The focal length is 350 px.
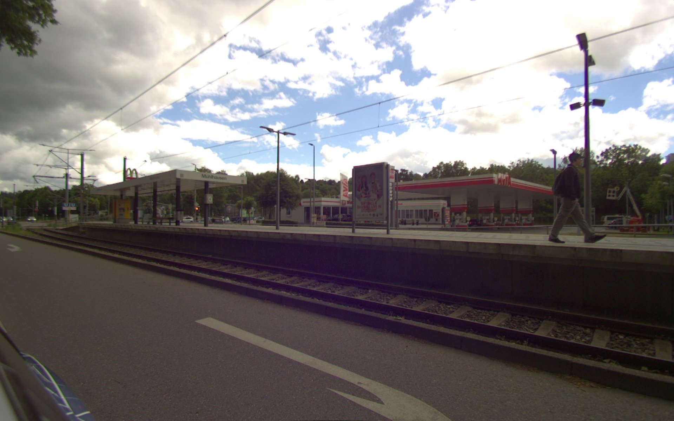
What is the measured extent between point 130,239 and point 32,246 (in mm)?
5066

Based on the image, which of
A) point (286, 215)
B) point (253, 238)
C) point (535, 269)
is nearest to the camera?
point (535, 269)

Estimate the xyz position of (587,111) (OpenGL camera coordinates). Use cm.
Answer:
(563, 209, -772)

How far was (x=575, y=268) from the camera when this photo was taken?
20.8ft

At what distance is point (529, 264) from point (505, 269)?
466 mm

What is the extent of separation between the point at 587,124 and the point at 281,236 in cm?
832

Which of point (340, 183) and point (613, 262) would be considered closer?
point (613, 262)

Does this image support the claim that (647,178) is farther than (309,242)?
Yes

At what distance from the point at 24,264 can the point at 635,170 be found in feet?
304

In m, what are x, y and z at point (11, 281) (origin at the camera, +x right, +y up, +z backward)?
(-7.34, -1.61, -8.01)

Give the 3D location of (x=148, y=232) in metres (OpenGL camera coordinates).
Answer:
(-9.75, -1.19, -18.62)

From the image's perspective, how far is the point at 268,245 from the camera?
12.5 meters

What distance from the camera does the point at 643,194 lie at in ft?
222

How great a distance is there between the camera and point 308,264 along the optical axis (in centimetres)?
1109

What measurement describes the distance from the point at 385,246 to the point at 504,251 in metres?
2.71

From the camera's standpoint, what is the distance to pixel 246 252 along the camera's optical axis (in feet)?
43.8

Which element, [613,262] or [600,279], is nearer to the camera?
[613,262]

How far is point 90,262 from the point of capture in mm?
11279

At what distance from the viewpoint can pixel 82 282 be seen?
25.9 ft

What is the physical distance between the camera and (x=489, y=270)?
24.2ft

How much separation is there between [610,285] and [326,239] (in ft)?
20.1

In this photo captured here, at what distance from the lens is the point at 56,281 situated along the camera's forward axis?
798cm

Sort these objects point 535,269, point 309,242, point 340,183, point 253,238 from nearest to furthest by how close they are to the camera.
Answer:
point 535,269 < point 309,242 < point 253,238 < point 340,183
